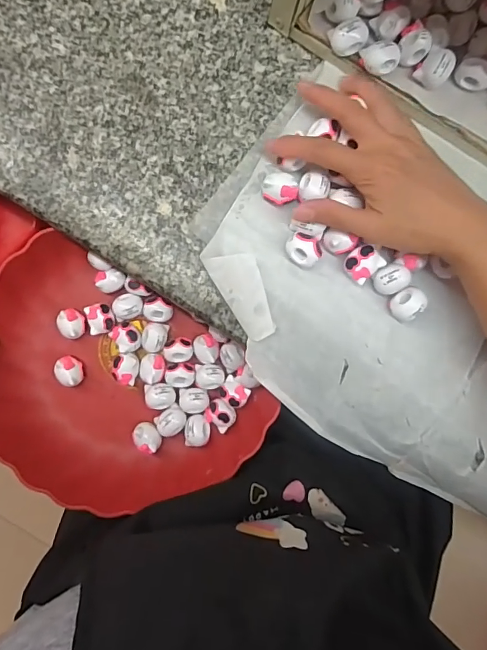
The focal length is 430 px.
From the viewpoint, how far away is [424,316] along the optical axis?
0.32m

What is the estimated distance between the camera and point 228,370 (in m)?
0.39

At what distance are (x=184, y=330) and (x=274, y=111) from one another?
20.0cm

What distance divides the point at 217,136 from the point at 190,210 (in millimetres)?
60

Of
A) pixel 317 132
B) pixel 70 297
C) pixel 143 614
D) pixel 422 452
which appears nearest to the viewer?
pixel 143 614

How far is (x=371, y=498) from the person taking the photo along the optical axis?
402mm

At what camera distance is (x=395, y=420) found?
324mm

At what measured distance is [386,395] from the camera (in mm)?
322

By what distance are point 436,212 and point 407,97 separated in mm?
105

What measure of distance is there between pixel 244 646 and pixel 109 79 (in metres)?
0.35

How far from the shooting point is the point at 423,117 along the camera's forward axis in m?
0.31

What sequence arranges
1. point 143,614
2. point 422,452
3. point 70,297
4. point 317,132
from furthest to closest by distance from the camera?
point 70,297 → point 422,452 → point 317,132 → point 143,614

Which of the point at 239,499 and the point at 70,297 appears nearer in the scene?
the point at 239,499

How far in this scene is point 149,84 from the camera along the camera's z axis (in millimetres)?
305

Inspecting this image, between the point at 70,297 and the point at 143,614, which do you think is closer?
the point at 143,614

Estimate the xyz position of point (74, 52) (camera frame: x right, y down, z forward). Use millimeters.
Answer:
(-128, -205, 300)

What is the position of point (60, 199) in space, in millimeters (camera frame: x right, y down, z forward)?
(-133, -92, 303)

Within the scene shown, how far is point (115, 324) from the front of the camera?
1.222ft

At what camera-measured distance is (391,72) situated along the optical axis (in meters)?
0.30

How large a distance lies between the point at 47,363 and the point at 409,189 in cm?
31.7

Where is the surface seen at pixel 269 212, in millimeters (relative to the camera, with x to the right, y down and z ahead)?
(19, -84, 311)

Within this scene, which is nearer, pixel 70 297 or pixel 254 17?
pixel 254 17

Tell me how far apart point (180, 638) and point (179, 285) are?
198mm
